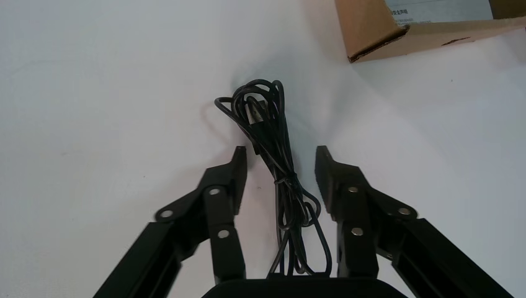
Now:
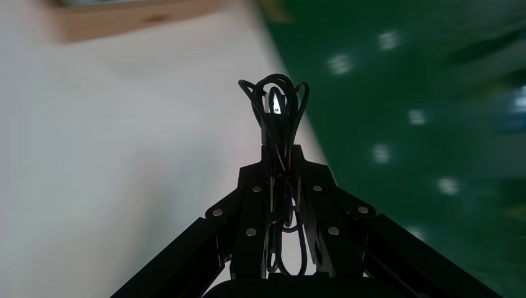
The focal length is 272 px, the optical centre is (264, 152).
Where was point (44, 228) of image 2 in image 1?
hidden
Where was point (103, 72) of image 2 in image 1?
[384, 93]
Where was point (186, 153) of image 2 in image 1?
[443, 208]
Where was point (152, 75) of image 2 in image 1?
[427, 102]
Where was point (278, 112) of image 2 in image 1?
moved
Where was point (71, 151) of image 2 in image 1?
hidden
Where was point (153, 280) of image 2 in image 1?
on the gripper
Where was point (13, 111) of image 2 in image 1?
[302, 132]
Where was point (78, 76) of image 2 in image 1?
[362, 95]
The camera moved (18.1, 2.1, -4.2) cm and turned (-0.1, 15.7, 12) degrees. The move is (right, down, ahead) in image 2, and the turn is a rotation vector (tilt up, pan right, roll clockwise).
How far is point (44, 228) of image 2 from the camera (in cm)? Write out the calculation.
Same point in image 1: hidden, so can't triangulate
Estimated depth ~ 22.6 cm
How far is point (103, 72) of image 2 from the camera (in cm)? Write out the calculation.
Same point in image 1: (384, 93)
Lens distortion: small
Corrected for the turn = (384, 93) rotated by (0.1, -15.7, -12) degrees = (290, 82)
Shift in x = 290 - 103 = 187 px
Pixels from centre = 290 - 264 = 26 px
Depth = (focal length * move right - pixels from centre * move ahead) / shift = (272 * 18.1 - 26 * (-4.2)) / 187 = (4923.2 - (-109.2)) / 187 = 5032.4 / 187 = 26.9 cm
